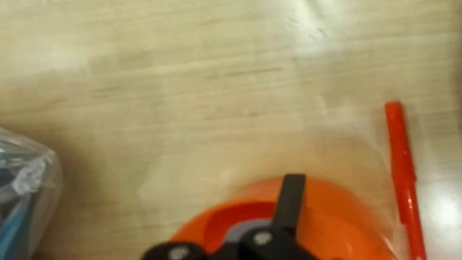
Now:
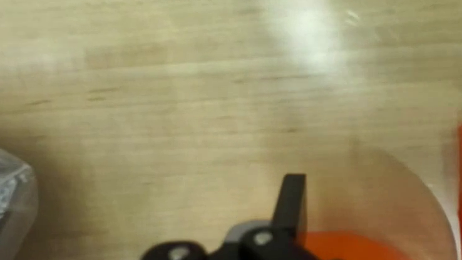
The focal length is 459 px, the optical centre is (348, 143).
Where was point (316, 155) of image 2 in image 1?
[275, 132]
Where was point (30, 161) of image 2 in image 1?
[54, 147]
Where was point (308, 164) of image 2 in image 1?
[269, 141]
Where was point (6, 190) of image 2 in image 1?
[38, 170]
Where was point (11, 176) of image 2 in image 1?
[41, 159]
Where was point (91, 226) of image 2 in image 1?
[104, 197]
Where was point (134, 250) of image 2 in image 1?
[141, 217]
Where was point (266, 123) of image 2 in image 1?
[234, 109]
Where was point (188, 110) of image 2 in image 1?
[172, 102]
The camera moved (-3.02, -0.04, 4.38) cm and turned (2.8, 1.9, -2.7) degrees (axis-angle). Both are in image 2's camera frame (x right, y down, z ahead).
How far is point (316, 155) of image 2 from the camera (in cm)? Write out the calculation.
Match in image 1: (275, 132)
Lens distortion: small
Without the rotation = (275, 132) rotated by (-2.8, -1.9, 2.7) degrees = (259, 151)
Shift in x = 259 - 316 = -57 px
Pixels from centre = 259 - 348 = -89 px
Depth = (focal length * move right - pixels from centre * move ahead) / shift = (459 * (-3.02) - (-89) * 4.38) / (-57) = (-1386.18 - (-389.82)) / (-57) = -996.36 / (-57) = 17.5 cm
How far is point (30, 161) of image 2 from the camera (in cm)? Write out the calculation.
Match in image 1: (54, 147)
Lens distortion: small
Without the rotation = (54, 147) rotated by (-2.8, -1.9, 2.7) degrees = (31, 155)
Shift in y = 155 - 161 = -6 px, too small to triangulate
Depth by eye: about 18.3 cm
